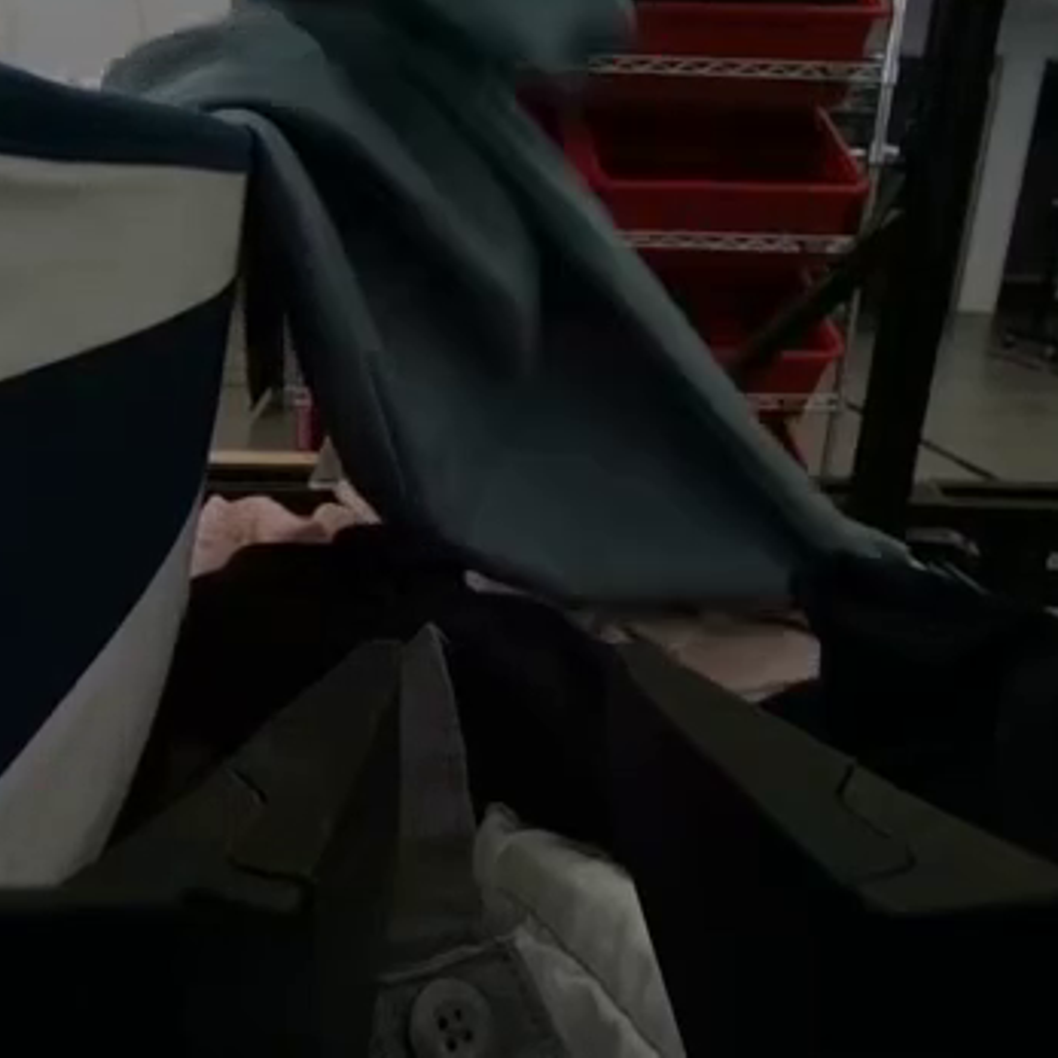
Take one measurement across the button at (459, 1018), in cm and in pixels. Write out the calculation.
Real span ~ 1.4 cm
Opposite edges: (413, 1018), (489, 1018)
Apparent span = 489 - 413 = 76 px
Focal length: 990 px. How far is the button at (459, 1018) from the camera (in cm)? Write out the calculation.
Depth = focal length * real span / apparent span = 990 * 1.4 / 76 = 18.2 cm
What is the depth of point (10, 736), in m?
0.162
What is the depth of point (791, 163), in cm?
217.0
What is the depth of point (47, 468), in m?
0.161
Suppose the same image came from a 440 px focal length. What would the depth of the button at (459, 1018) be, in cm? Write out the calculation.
Depth = focal length * real span / apparent span = 440 * 1.4 / 76 = 8.1 cm
